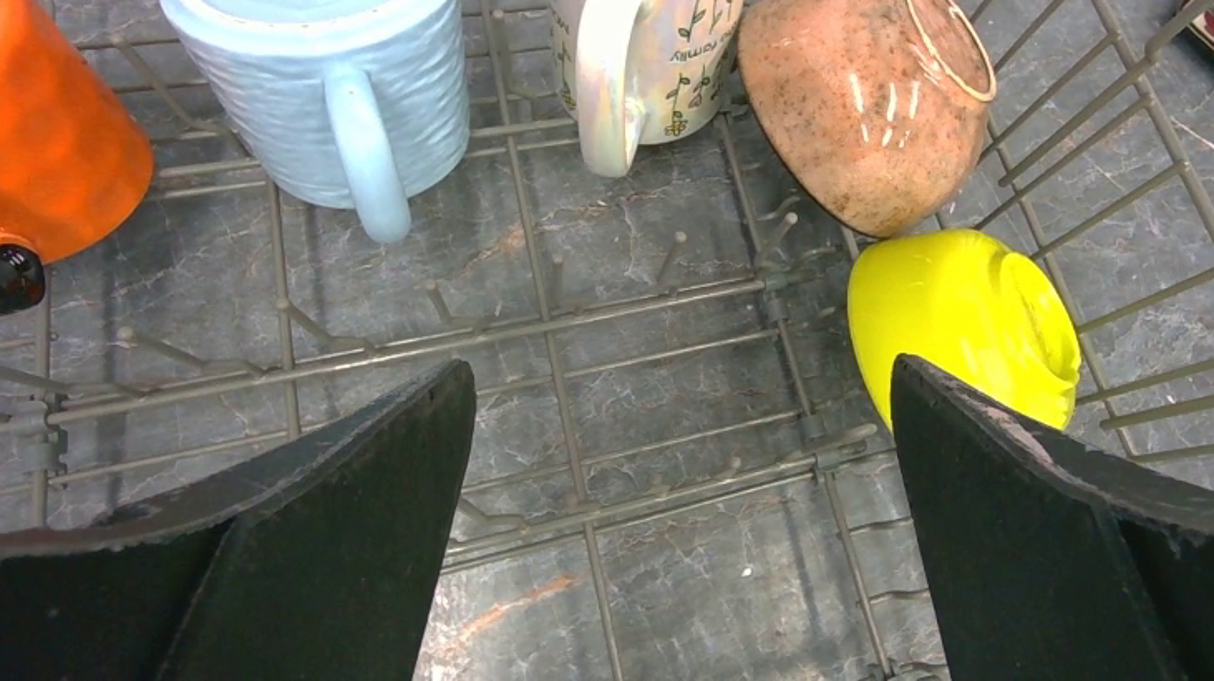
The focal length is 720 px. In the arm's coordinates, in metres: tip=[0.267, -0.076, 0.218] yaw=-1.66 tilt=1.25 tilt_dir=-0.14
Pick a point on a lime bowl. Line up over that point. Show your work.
Lime bowl: pixel (962, 323)
Where the gripper would land: (610, 480)
Gap right in the picture ≈ 0.119 m
Gap up in the picture ≈ 0.045 m
Picture right, in the arm's axes = (cos(yaw), sin(yaw)) = (cos(-1.66), sin(-1.66)) = (-0.089, -0.996)
Picture up, in the arm's axes = (-sin(yaw), cos(yaw)) = (0.996, -0.089)
Move = gap right × picture right + gap up × picture up = 0.119 × (-0.089, -0.996) + 0.045 × (0.996, -0.089) = (0.034, -0.123) m
New position = tip + move = (0.267, -0.076) + (0.034, -0.123) = (0.301, -0.199) m
Distance to move = √(0.034² + (-0.123)²) = 0.128 m
Lined up to begin with (within 0.02 m)? 0.128 ≥ 0.02, so no
